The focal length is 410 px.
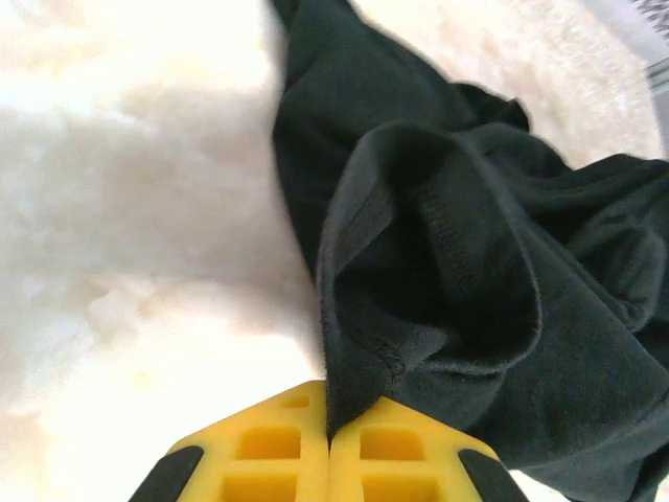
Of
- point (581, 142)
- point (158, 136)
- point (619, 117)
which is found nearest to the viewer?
point (158, 136)

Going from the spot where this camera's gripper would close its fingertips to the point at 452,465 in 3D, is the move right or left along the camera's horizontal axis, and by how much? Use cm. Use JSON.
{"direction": "right", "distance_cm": 1.7}

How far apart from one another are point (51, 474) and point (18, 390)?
0.099ft

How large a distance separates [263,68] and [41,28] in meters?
0.101

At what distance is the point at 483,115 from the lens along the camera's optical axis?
297 mm

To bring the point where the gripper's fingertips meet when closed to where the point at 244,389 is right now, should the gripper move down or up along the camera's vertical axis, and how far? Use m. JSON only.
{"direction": "down", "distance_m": 0.025}

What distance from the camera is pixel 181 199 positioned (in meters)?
0.182

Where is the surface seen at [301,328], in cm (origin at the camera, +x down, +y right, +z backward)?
(3.6, -1.3, -20.2)

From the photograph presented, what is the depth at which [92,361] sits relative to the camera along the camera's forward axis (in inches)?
5.92

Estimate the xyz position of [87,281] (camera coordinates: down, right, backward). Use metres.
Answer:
(0.010, -0.091, -0.155)

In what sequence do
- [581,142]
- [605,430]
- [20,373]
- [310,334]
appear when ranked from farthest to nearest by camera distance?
[581,142]
[310,334]
[605,430]
[20,373]

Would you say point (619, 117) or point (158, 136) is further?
point (619, 117)

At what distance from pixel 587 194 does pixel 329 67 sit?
0.561ft

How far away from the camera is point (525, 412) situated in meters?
0.165

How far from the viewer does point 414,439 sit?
0.070 m

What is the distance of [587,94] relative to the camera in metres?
0.490

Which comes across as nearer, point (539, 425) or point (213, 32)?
point (539, 425)

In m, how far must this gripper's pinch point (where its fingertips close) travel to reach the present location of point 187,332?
0.098

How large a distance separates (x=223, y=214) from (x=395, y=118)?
12.1cm

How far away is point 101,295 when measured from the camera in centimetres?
15.7

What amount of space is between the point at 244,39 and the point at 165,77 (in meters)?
0.054

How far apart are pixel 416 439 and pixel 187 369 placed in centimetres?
12.4

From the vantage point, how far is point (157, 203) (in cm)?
17.6

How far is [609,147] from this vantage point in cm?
49.4

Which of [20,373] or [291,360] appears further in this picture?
[291,360]

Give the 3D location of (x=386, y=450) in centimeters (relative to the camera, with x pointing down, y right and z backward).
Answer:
(3.5, 1.0, -7.3)

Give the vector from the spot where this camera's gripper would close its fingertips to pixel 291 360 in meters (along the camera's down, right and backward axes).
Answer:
(0.016, -0.018, -0.102)
